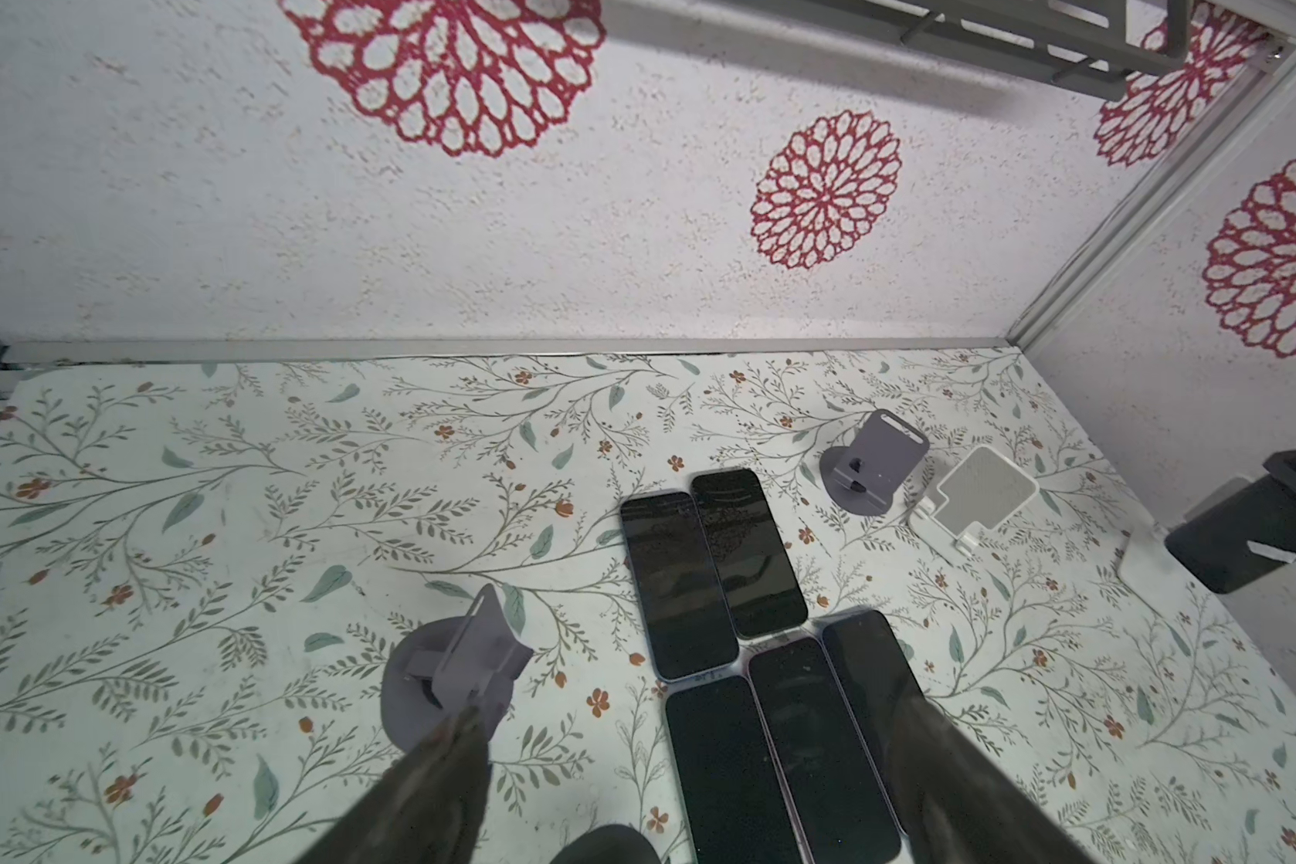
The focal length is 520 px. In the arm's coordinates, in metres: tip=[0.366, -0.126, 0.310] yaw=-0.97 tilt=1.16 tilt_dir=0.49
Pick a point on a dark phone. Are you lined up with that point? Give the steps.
Dark phone: at (687, 621)
Going straight down, the gripper lands at: (570, 841)
Gap right in the image: about 0.072 m
Gap up in the image: about 0.134 m
Image right, in the arm's axes = (cos(yaw), sin(yaw)) = (cos(-0.97), sin(-0.97)) = (0.565, -0.825)
Image up, in the arm's axes = (-sin(yaw), cos(yaw)) = (0.825, 0.565)
Move = gap right * image right + gap up * image up = 0.072 * (0.565, -0.825) + 0.134 * (0.825, 0.565) = (0.151, 0.016) m
Goal = tip + move = (0.366, -0.126) + (0.151, 0.016) = (0.517, -0.110) m
Distance to move = sqrt(0.151^2 + 0.016^2) = 0.152 m
Lined up (within 0.02 m)? 0.152 >= 0.02, so no
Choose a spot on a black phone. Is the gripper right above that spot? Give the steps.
Black phone: at (765, 598)
Going straight down, the gripper lands at: (570, 841)
Gap right in the image: about 0.141 m
Gap up in the image: about 0.158 m
Image right, in the arm's axes = (cos(yaw), sin(yaw)) = (cos(-0.97), sin(-0.97)) = (0.565, -0.825)
Image up, in the arm's axes = (-sin(yaw), cos(yaw)) = (0.825, 0.565)
Move = gap right * image right + gap up * image up = 0.141 * (0.565, -0.825) + 0.158 * (0.825, 0.565) = (0.210, -0.027) m
Goal = tip + move = (0.366, -0.126) + (0.210, -0.027) = (0.576, -0.153) m
Distance to move = sqrt(0.210^2 + (-0.027)^2) = 0.212 m
Lined up (within 0.02 m)? 0.212 >= 0.02, so no
